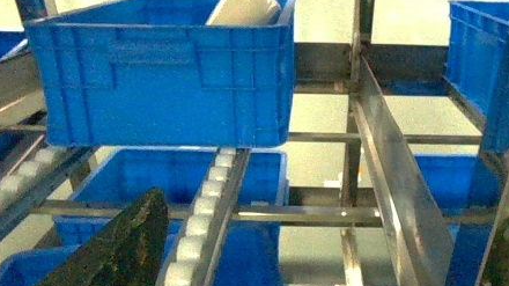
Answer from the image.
Does the roller track at (191,250) lie left or right of the jaws? -> left
Camera distance of the roller track at (191,250)? (Unit: meters) Leave out the unit. -> 0.424
Where is the roller track at (191,250) vertically relative to where my hand is pointing, in the wrist camera image? (Unit: meters) Leave out the unit. Count down as positive. -> 0.262
